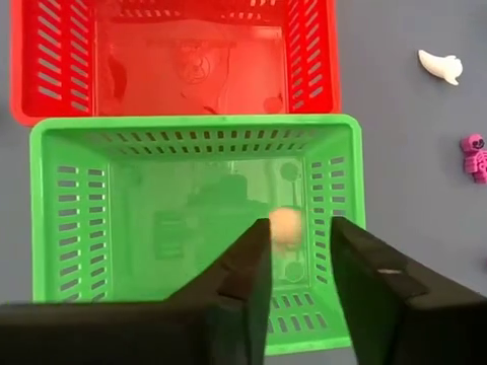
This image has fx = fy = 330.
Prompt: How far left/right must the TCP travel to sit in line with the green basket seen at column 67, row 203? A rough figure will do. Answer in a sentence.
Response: Measured left/right from the fingertips, the green basket seen at column 67, row 203 sits 11 centimetres left.

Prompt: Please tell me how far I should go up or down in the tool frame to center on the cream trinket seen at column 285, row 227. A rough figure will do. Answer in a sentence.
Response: For the arm to point straight at the cream trinket seen at column 285, row 227, its up/down shift in the end effector's frame is 5 centimetres down.

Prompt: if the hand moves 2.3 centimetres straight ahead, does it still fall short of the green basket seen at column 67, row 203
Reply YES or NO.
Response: YES

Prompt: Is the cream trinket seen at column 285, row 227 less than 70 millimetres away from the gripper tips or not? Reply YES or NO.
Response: NO

